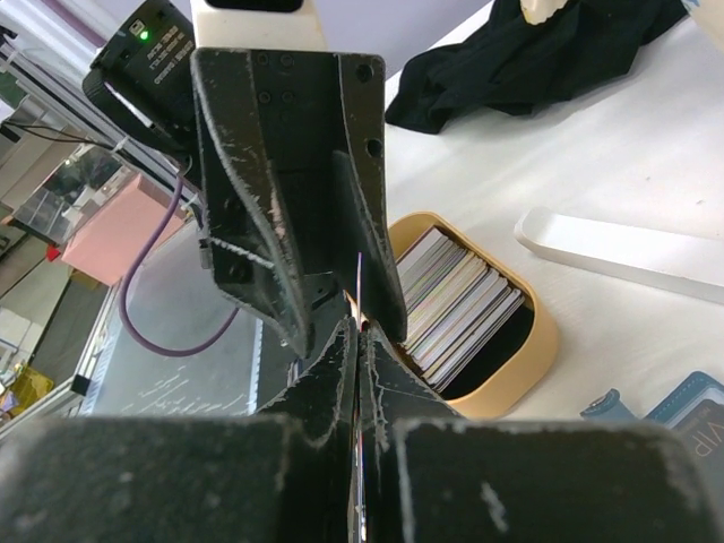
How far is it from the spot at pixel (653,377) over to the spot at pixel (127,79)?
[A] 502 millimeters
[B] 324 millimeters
B
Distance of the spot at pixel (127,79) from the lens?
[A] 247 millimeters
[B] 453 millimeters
A
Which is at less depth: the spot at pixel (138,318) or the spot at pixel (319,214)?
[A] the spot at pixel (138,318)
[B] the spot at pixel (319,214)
B
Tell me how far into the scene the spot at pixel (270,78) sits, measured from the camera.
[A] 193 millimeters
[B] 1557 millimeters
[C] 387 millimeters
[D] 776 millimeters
A
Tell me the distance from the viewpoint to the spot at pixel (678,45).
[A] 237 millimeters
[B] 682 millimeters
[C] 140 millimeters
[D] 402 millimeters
D
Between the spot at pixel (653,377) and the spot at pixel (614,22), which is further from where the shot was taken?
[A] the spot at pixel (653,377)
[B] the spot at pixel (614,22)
B
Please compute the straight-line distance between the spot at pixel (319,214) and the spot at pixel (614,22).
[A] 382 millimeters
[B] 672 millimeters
A
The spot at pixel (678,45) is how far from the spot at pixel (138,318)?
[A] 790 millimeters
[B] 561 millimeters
A
